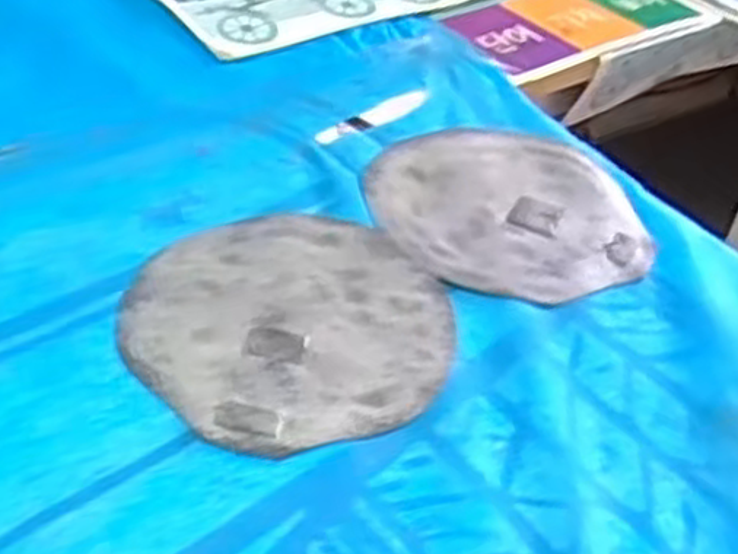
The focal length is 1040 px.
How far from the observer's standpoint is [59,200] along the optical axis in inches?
21.57

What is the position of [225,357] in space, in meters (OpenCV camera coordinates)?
(-0.064, 0.036, 0.465)

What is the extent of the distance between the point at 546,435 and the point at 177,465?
0.518ft

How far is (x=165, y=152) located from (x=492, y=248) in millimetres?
194

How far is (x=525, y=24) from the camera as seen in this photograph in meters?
0.789

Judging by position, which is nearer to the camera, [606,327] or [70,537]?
[70,537]

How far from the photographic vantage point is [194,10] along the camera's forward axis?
2.355ft

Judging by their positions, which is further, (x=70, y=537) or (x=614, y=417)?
(x=614, y=417)

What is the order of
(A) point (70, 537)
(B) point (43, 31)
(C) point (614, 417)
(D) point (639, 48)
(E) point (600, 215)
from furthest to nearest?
(D) point (639, 48) → (B) point (43, 31) → (E) point (600, 215) → (C) point (614, 417) → (A) point (70, 537)

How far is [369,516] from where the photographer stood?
0.411 metres

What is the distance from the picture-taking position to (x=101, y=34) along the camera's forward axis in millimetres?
680

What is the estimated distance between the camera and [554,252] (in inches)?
21.61

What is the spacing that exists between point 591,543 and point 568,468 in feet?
0.119

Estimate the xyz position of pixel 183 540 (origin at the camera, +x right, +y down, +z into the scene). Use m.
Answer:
(-0.070, 0.098, 0.391)

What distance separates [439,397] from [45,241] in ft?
0.708

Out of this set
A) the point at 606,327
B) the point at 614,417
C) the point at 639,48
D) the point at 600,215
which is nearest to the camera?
the point at 614,417

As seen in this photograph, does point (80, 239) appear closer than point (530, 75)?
Yes

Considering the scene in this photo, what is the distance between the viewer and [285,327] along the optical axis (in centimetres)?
48.6

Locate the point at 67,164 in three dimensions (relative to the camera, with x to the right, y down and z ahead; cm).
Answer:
(-16.8, -6.3, 57.2)

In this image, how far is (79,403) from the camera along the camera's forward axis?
43.7 cm

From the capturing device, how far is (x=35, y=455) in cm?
41.2

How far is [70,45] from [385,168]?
23.0 cm
